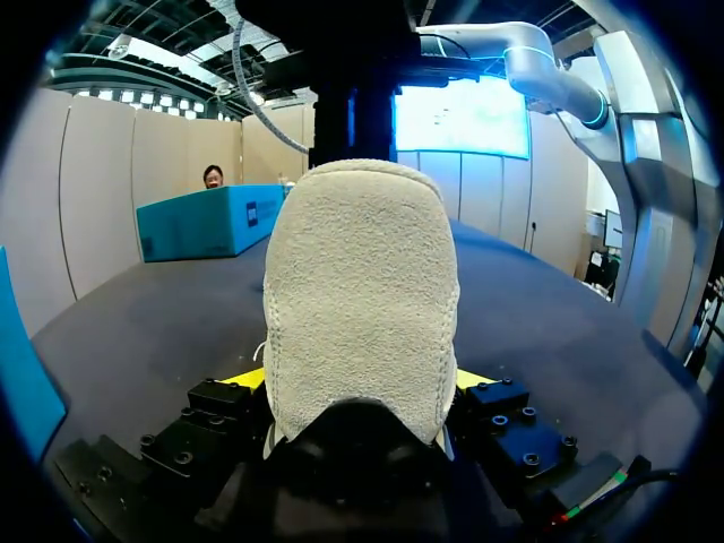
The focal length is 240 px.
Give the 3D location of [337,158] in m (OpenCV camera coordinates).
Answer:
(-0.012, -0.062, 0.115)

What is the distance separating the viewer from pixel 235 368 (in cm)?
15.3

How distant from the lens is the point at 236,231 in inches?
16.83

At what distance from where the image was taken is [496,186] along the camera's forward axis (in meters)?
1.866

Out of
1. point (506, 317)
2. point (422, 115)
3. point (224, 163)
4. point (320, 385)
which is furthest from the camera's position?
point (224, 163)

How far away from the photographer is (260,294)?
27.2cm

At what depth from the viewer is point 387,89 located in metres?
0.101

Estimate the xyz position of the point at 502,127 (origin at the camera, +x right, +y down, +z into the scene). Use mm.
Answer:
(993, -1040, 1195)

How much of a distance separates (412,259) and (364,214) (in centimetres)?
2.0

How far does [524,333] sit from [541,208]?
253.5cm

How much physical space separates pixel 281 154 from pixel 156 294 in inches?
97.95

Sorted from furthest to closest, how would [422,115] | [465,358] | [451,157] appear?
[451,157] → [422,115] → [465,358]

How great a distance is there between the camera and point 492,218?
6.527ft

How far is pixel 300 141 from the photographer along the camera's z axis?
216.8 cm

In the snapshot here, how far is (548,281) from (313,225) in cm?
40.1

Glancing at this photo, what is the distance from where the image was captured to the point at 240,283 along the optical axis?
30.5 centimetres

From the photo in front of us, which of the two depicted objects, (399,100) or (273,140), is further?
(273,140)

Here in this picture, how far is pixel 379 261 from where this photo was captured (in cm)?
7.3

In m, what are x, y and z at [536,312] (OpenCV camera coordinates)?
(0.203, 0.041, 0.218)

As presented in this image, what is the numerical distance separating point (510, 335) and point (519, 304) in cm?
7.7

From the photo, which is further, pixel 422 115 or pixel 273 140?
pixel 273 140

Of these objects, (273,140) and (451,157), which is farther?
(273,140)

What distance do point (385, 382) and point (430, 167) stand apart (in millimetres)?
2307
